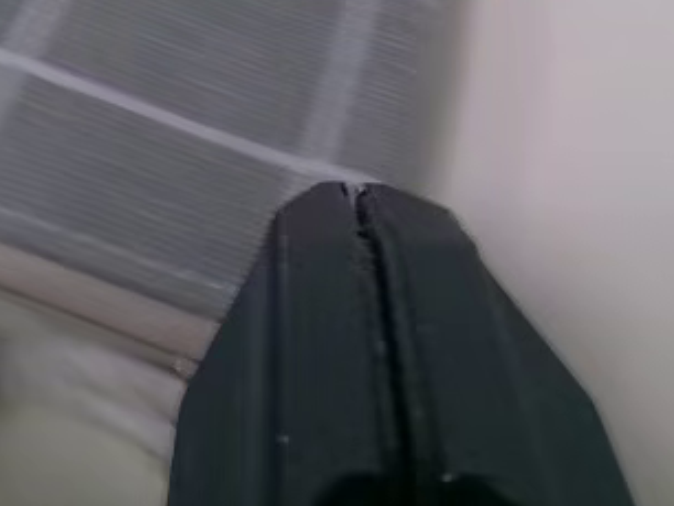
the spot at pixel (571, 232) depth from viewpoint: 12.7 centimetres
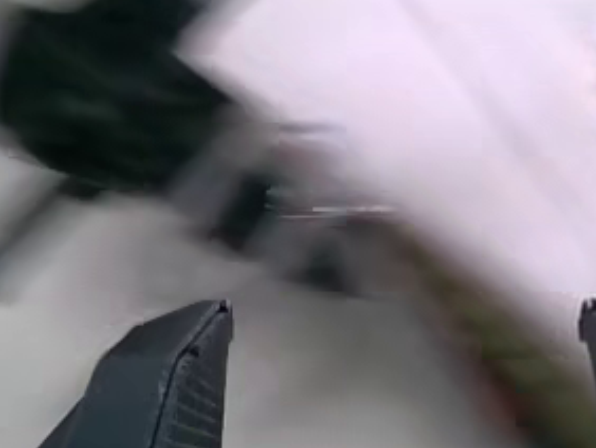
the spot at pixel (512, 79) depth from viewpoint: 42.9 centimetres
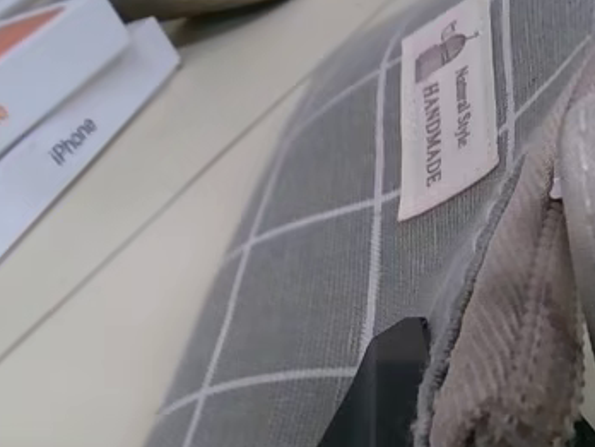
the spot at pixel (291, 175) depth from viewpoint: 17.8 centimetres
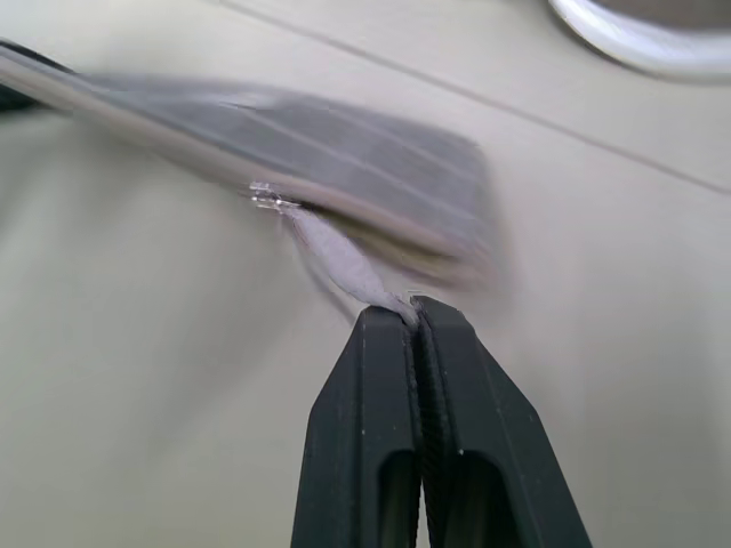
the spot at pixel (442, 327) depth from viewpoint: 7.7 centimetres
